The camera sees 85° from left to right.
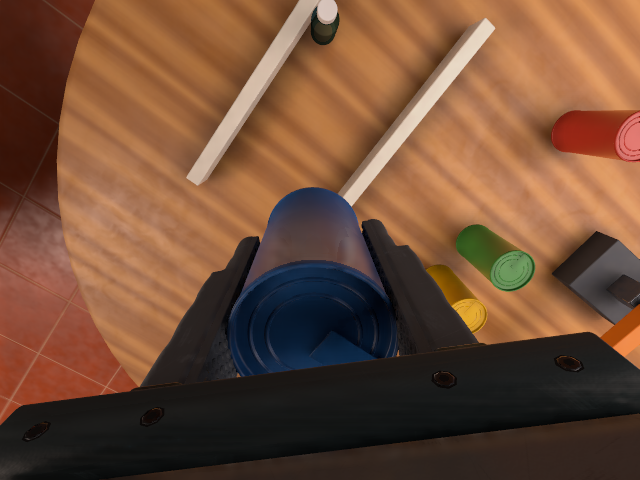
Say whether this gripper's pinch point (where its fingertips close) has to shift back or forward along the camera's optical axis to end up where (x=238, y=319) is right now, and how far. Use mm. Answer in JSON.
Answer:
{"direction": "back", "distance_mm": 84}

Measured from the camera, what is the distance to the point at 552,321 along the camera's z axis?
0.651 m

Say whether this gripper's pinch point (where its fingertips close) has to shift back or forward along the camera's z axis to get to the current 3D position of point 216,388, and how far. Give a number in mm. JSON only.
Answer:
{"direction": "back", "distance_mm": 133}

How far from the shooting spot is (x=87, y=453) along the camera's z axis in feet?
0.211

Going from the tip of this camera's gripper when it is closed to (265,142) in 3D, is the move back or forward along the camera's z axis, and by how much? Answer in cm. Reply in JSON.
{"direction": "forward", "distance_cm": 31.7}

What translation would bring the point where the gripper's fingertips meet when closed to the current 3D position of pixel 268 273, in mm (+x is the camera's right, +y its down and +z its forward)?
(-13, 7, -93)

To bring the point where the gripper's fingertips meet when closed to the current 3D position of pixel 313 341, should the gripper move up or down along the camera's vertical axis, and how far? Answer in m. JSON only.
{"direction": "down", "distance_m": 0.033}

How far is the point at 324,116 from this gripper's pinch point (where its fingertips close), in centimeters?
35.9

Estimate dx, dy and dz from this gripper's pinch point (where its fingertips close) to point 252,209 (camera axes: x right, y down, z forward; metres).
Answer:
(-0.104, -0.053, 0.351)

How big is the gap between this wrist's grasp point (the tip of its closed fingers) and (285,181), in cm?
35.4

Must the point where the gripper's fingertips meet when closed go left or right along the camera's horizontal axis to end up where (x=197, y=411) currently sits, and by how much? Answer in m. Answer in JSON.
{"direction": "left", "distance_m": 0.020}

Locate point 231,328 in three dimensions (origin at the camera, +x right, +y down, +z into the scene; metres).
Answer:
(-0.031, 0.031, 0.122)

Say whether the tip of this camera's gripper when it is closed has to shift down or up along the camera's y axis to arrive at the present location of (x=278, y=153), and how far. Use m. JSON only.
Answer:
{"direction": "up", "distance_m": 0.135}

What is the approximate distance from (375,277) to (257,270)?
0.143ft

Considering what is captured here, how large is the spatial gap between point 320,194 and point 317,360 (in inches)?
4.27

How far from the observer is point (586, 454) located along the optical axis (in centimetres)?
5.1

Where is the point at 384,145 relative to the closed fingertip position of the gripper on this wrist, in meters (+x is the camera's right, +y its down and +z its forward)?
(0.094, -0.136, 0.281)

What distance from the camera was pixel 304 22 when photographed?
435mm

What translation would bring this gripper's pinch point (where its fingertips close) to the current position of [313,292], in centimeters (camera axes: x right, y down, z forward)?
(0.2, 1.4, -8.7)
